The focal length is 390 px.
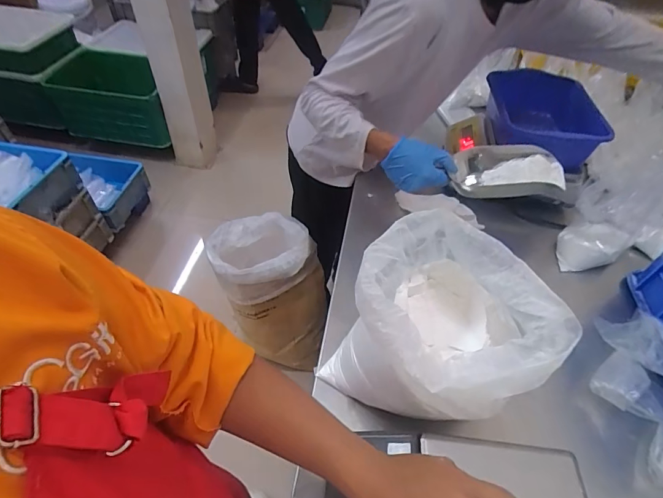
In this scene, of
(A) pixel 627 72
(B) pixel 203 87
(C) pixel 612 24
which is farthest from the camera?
(B) pixel 203 87

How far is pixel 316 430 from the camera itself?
38.8 cm

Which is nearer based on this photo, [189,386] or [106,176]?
[189,386]

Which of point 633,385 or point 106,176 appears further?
point 106,176

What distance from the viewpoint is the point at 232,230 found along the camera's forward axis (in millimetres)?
1286

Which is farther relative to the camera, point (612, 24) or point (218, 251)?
point (218, 251)

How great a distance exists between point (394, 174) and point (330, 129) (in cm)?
16.9

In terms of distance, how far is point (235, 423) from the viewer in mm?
402

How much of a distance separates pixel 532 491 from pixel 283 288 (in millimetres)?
822

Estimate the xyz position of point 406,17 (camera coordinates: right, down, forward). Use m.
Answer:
(0.124, -0.384, 0.651)

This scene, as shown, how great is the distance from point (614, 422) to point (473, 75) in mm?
981

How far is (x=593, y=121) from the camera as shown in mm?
788

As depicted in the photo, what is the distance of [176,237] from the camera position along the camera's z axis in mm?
2128

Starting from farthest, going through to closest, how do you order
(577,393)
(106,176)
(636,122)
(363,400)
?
(106,176), (636,122), (577,393), (363,400)

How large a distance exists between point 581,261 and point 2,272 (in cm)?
92.0

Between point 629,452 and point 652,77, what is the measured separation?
0.92 metres

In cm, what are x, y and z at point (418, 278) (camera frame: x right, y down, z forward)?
(12.6, 4.2, 56.6)

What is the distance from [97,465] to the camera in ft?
0.68

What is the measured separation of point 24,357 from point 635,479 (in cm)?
79.8

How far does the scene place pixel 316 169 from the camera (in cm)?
105.4

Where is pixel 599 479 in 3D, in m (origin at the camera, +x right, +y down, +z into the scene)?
(0.428, 0.369, 0.625)

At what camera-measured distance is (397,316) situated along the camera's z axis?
0.45 metres

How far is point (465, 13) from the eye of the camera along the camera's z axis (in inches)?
26.77
